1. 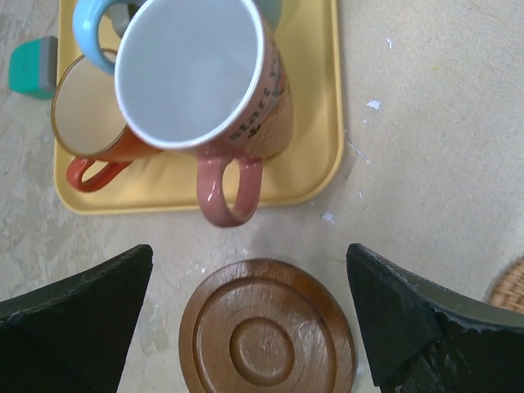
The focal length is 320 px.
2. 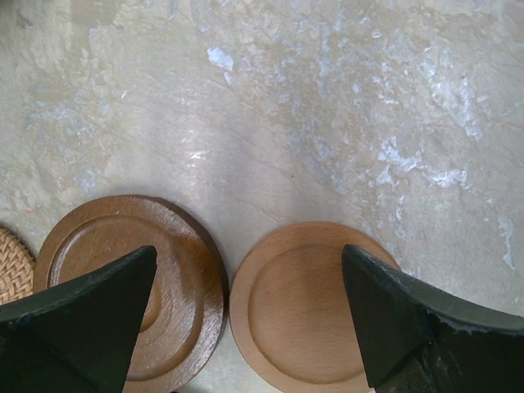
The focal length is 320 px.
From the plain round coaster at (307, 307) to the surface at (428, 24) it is 5.8 inches.
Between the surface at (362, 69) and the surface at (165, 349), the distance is 6.9 inches.
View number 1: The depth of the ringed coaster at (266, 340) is 7.5 inches.
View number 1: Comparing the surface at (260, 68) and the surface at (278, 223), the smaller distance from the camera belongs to the surface at (260, 68).
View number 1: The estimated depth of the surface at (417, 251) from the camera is 6.8 inches.
